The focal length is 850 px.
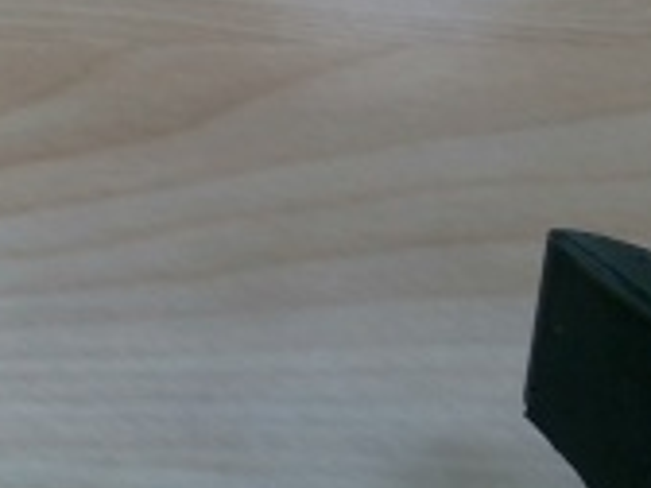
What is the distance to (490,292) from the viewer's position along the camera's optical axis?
0.143 meters

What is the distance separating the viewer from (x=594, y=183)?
154mm

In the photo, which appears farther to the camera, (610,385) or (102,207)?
(102,207)

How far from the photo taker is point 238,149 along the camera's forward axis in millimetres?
156

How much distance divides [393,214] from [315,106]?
0.027 meters

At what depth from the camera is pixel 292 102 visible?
0.162 m

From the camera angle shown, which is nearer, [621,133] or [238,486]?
[238,486]

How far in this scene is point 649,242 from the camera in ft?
0.488

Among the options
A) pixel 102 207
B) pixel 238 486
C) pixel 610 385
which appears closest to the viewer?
pixel 610 385

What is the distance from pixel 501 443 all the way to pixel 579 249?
0.046 meters

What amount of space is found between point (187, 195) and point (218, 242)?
0.45 inches

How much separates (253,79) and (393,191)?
0.036 m

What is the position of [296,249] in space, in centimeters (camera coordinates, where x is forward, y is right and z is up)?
(14.6, -0.5, -0.1)

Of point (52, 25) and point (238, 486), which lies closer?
point (238, 486)

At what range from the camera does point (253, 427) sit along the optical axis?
13.0cm

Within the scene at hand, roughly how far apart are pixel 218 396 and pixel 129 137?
5.5 cm

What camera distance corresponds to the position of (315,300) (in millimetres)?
141

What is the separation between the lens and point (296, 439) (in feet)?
0.425

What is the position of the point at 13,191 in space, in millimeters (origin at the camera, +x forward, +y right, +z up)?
(150, -58, 10)

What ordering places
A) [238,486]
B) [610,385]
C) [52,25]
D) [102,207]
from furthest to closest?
[52,25] > [102,207] > [238,486] > [610,385]

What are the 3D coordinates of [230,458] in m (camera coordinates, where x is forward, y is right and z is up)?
(0.128, -0.015, -0.033)

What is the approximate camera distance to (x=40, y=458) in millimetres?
126

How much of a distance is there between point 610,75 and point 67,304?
0.350ft
